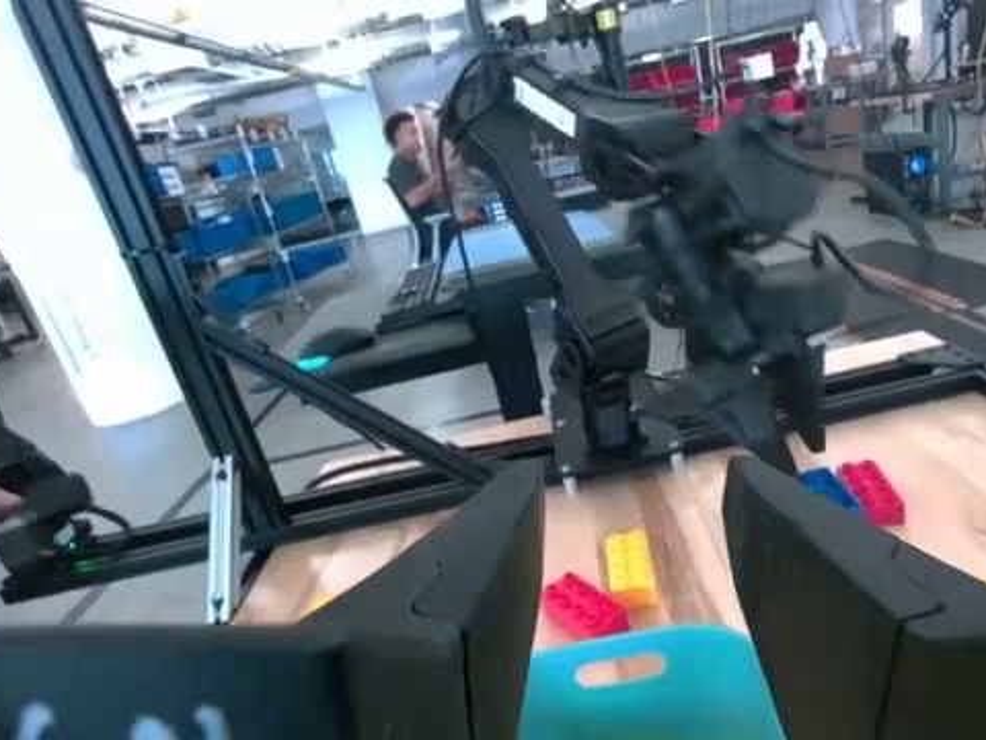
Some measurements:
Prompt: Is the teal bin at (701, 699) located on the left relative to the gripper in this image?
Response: No

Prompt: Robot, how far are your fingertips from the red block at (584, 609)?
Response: 37.8 centimeters

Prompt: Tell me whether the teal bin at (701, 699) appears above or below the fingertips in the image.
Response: Below

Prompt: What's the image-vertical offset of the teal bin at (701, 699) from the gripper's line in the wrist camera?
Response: Down by 22.7 centimeters

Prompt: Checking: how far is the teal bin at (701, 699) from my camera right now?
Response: 34.6 centimeters

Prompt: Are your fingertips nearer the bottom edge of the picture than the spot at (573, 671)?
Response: No

